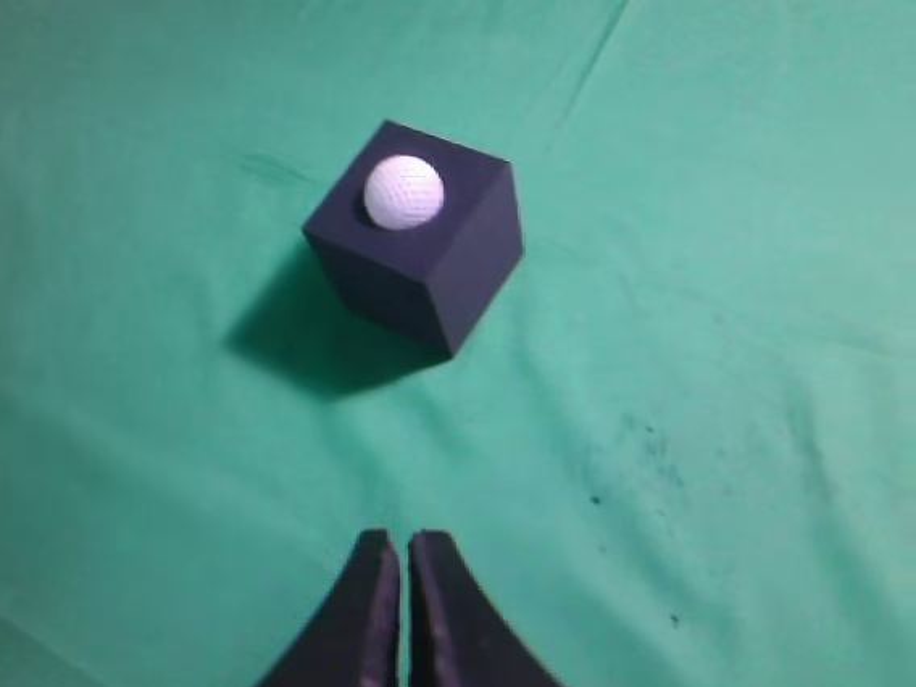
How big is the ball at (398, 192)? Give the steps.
True size: about 4.0 cm
Edge pixels: (363, 192), (444, 192)
Size in pixels = 444 - 363 = 81 px
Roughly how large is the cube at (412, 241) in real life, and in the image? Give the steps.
True size: about 11.3 cm
Edge pixels: (363, 315), (474, 150)
Size in pixels = sqrt((474 - 363)^2 + (315 - 150)^2) = 199 px
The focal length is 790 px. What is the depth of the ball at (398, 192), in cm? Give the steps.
Distance = focal length * true size / size in pixels = 790 * 4.0 / 81 = 39.0 cm
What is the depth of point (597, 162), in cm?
49.4
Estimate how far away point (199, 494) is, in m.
0.448
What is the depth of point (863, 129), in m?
0.459
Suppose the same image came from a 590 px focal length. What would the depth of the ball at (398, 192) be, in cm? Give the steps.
Distance = focal length * true size / size in pixels = 590 * 4.0 / 81 = 29.1 cm
